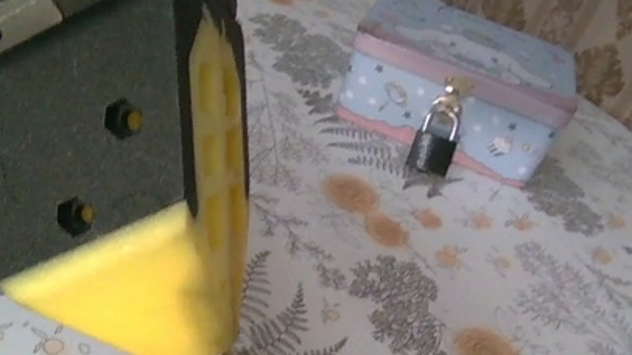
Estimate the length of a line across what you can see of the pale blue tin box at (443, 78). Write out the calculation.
Real size ≈ 16.6 cm
Opposite edges: (355, 42), (562, 128)
Apparent size = √((562 − 355)² + (128 − 42)²) = 224 px
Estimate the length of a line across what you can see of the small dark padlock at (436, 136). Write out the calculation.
Real size ≈ 6.8 cm
Opposite edges: (424, 171), (455, 86)
Apparent size = √((455 − 424)² + (171 − 86)²) = 90 px
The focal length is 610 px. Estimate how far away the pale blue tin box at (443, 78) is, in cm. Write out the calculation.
Distance = focal length × real size / apparent size = 610 × 16.6 / 224 = 45.2 cm
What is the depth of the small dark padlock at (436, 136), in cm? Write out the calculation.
Distance = focal length × real size / apparent size = 610 × 6.8 / 90 = 46.1 cm
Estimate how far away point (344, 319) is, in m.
0.338
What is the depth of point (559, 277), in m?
0.414
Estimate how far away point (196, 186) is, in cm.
9.9
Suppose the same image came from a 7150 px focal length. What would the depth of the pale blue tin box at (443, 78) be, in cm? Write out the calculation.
Distance = focal length × real size / apparent size = 7150 × 16.6 / 224 = 529.9 cm
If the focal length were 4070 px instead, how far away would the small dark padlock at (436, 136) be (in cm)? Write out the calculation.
Distance = focal length × real size / apparent size = 4070 × 6.8 / 90 = 307.5 cm
